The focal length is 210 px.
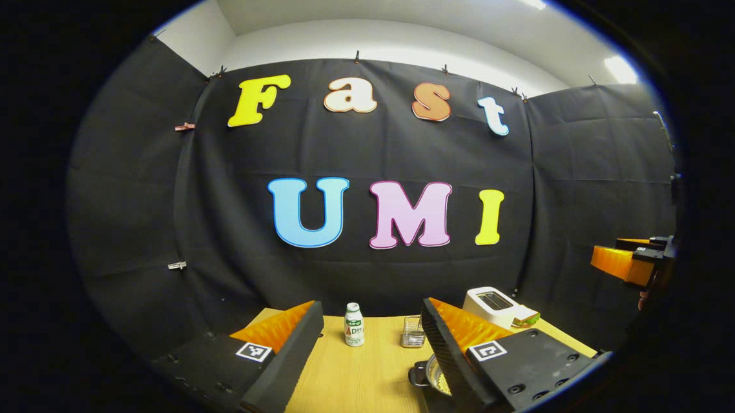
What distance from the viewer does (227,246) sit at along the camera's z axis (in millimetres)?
748

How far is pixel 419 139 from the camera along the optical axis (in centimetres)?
86.6

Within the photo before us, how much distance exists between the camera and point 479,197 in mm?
867

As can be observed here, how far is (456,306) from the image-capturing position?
0.82 m

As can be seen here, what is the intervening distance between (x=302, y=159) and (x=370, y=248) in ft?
1.64

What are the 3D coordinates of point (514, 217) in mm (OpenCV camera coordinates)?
(753, 64, 867)

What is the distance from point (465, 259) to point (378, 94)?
0.96 meters

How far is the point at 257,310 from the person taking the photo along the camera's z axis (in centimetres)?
75.9

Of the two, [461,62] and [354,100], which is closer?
[354,100]

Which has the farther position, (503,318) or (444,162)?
(444,162)

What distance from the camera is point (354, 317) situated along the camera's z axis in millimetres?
535

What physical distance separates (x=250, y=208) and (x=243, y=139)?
0.36 metres

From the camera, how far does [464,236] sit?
853 mm

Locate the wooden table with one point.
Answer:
(356,384)

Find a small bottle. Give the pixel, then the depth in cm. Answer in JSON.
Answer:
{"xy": [354, 324], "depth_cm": 52.9}

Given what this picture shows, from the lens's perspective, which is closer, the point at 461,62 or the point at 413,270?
the point at 413,270

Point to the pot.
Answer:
(431, 376)

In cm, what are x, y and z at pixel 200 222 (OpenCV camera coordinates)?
(-77.5, 8.1, 72.8)

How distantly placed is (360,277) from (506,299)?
58.9 centimetres

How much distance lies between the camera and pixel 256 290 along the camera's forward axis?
2.507 ft
